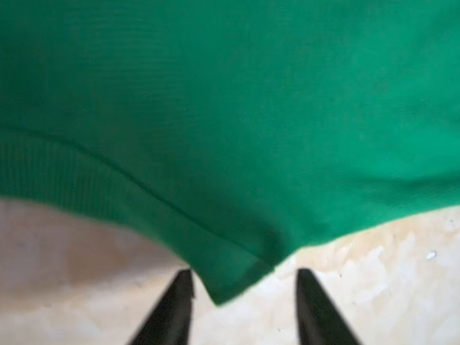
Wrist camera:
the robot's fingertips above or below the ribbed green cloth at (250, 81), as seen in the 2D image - below
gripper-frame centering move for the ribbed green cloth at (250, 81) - 0.4 cm right, 6.1 cm up
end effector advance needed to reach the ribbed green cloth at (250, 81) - 3.4 cm
